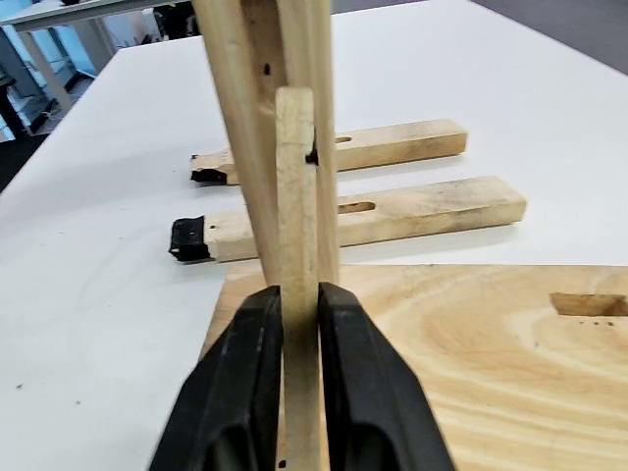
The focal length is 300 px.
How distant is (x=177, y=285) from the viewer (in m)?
0.20

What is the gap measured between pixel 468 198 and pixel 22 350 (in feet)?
0.99

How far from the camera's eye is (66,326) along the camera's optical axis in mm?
190

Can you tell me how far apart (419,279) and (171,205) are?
213 mm

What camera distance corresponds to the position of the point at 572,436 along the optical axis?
0.11 m

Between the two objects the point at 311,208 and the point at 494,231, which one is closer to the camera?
the point at 311,208

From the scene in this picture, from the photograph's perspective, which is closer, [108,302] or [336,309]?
[336,309]

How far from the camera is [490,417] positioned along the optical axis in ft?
0.38

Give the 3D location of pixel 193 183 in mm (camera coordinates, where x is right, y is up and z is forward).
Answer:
(-107, 70, 275)

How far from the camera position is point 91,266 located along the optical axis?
22.3 cm

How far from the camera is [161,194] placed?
27.0 cm

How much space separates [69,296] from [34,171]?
8.87 inches

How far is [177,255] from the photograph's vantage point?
0.20 meters

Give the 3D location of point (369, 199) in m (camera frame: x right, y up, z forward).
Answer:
(0.042, 0.042, 0.210)

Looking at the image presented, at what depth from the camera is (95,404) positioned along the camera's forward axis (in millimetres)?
155

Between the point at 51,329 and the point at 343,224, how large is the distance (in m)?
0.20

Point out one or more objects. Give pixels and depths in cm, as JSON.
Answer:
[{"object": "short pale wooden crossbar", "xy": [296, 196], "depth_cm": 8.6}]

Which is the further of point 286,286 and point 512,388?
point 512,388
